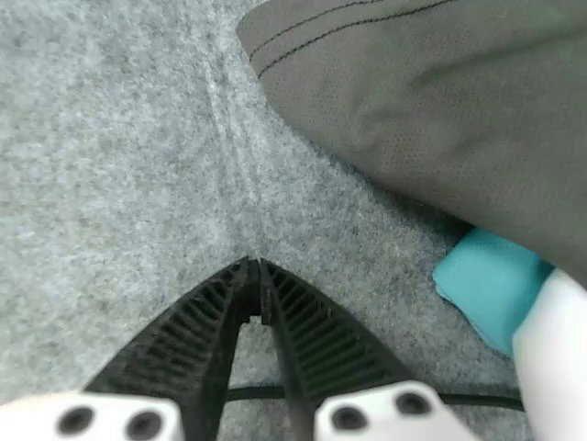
Input: Along the viewing direction, how far away is the spot at (198,199)? (Unit: inches) Format: JSON
Output: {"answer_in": 5.3}
Input: What distance separates the spot at (249,207) from the camera? (Unit: inches) Format: JSON
Output: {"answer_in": 5.4}
Input: Kindly provide the distance between the spot at (104,144) and the spot at (111,95). (Unit: inches) Format: JSON
Output: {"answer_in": 0.6}
Input: depth of the spot at (104,144)
(Unit: inches) Format: JSON
Output: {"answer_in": 5.2}
Input: Distance from the spot at (371,186) to the spot at (70,166)? (Unit: inches) Format: JSON
Output: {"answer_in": 3.8}
